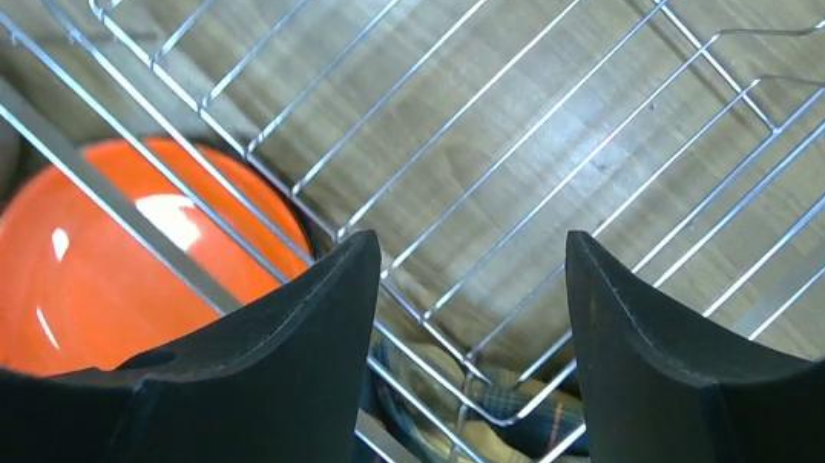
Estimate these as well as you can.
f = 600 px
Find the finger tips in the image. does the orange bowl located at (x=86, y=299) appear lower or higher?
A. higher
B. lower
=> B
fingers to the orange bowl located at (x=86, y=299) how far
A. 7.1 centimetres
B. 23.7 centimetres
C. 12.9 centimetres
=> B
